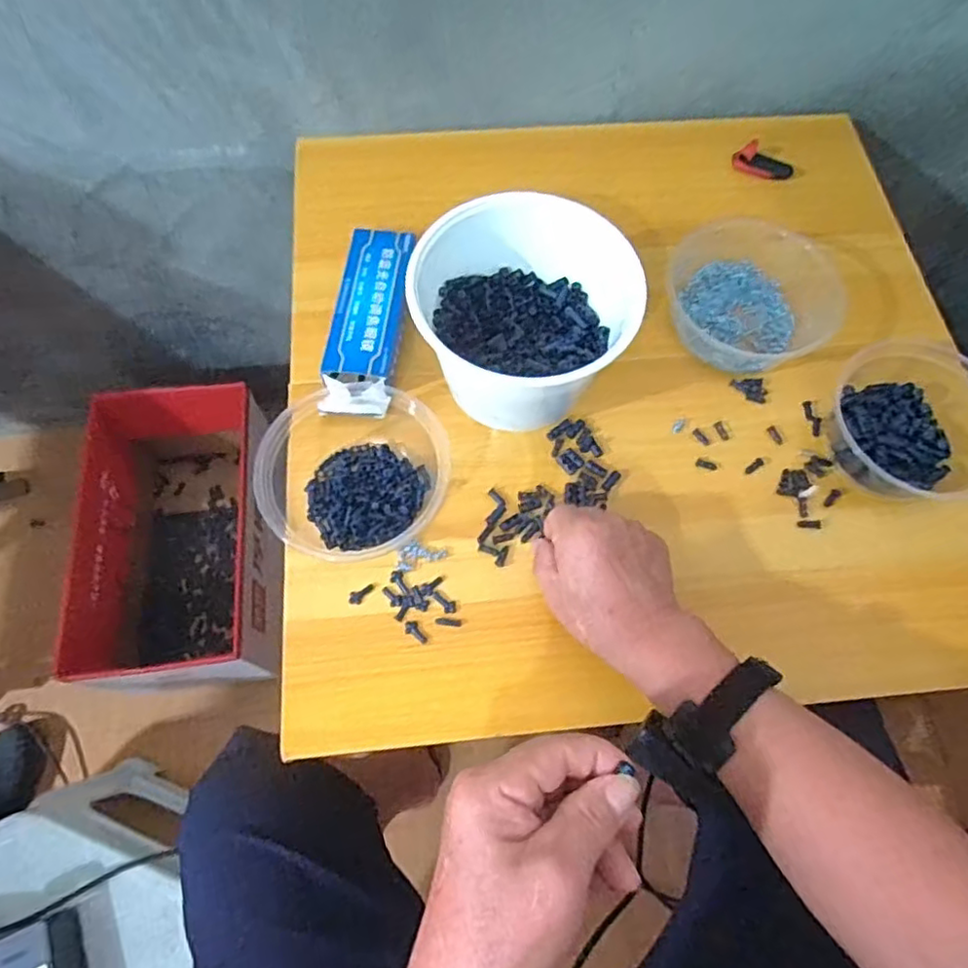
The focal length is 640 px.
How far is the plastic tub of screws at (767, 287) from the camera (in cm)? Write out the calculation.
Edges: (669, 296), (846, 297)
Physical span ≈ 15.3 cm
Apparent span = √((846 − 669)² + (297 − 296)²) = 177 px
Distance from the camera = focal length × physical span ÷ apparent span = 640 × 15.3 ÷ 177 = 55.3 cm
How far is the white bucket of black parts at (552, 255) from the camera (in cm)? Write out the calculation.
Edges: (406, 301), (647, 301)
Physical span ≈ 18.9 cm
Apparent span = 647 − 406 = 241 px
Distance from the camera = focal length × physical span ÷ apparent span = 640 × 18.9 ÷ 241 = 50.2 cm
